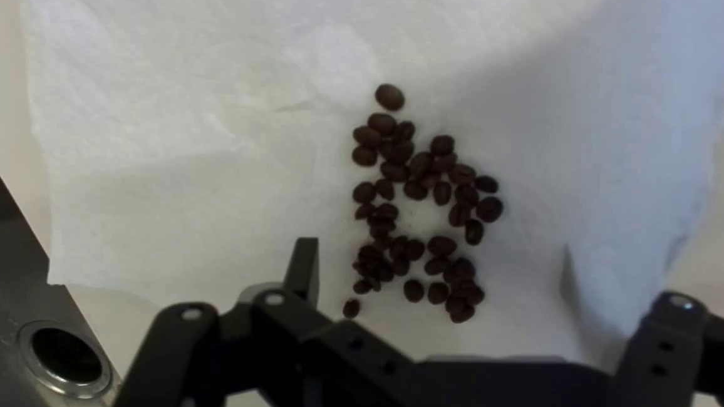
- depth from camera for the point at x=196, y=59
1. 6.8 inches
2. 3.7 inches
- 1
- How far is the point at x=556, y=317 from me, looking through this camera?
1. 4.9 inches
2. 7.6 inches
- 2
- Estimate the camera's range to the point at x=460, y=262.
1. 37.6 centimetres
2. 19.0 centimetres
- 2
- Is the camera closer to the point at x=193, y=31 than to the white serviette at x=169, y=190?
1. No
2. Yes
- 2
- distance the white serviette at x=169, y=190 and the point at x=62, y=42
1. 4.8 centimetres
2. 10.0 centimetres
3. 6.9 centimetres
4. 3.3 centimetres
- 3
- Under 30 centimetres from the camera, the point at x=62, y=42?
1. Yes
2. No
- 1
